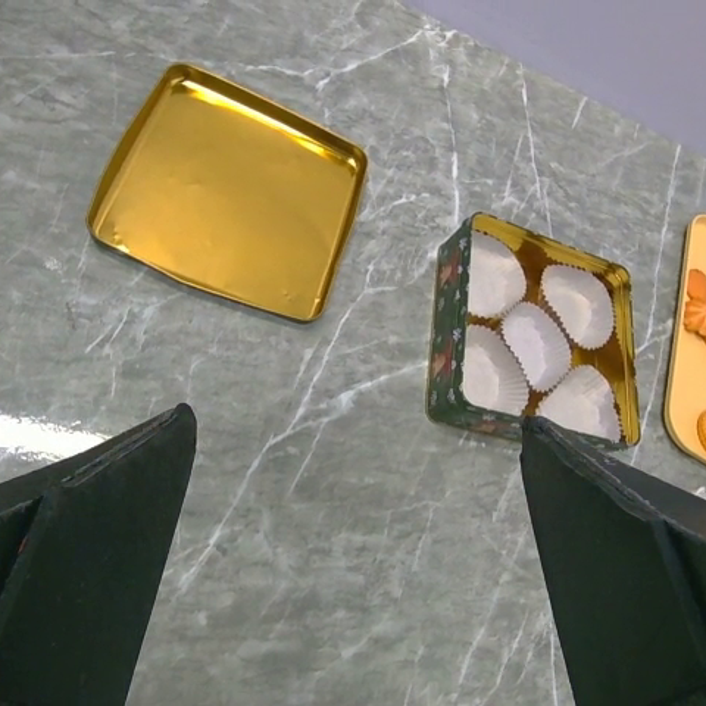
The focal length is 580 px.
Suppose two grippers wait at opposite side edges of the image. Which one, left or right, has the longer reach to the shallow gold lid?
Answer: Right.
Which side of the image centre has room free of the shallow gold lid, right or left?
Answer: Right.
